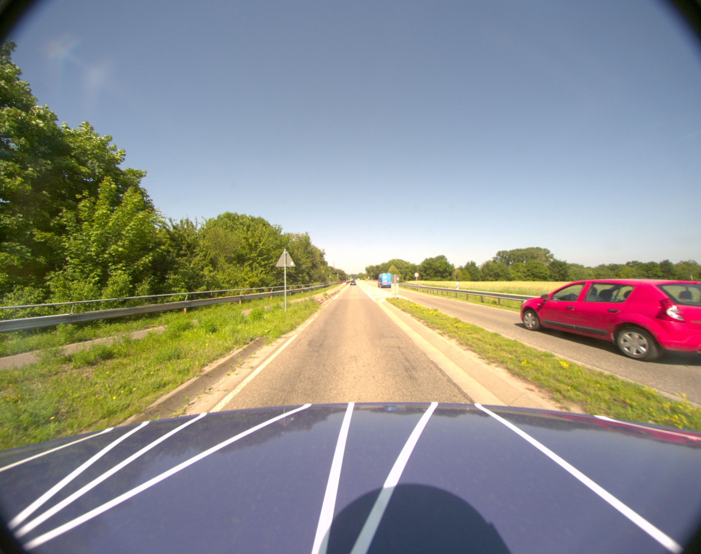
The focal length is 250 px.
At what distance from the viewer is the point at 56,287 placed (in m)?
8.77

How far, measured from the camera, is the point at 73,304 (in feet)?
27.6

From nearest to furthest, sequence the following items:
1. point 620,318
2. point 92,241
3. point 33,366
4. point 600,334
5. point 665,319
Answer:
point 665,319 → point 620,318 → point 600,334 → point 33,366 → point 92,241

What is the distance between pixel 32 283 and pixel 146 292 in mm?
3459

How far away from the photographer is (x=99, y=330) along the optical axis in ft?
28.4

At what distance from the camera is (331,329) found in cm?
850

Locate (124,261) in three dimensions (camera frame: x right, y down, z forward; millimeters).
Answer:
(-10171, -815, 10984)

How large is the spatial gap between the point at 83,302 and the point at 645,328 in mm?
15175

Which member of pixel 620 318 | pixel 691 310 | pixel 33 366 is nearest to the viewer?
pixel 691 310

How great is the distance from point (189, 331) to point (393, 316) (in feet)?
26.0

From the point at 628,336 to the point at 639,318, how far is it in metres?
0.57

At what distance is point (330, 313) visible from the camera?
494 inches

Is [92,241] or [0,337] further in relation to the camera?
[92,241]

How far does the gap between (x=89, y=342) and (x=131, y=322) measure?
8.30 feet

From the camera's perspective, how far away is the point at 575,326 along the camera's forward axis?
18.6 feet

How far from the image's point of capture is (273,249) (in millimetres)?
27662

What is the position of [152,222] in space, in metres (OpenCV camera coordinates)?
(-9.44, -2.71, 11.64)

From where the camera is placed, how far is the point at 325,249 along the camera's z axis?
66.7 meters

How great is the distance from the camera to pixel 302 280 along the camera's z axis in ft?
96.8

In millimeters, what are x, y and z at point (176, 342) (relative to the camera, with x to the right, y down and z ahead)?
(-4903, 1744, 6890)

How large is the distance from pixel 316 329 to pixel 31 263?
10.6 meters

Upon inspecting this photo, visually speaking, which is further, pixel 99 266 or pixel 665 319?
pixel 99 266

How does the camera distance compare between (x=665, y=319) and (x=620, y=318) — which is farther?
(x=620, y=318)
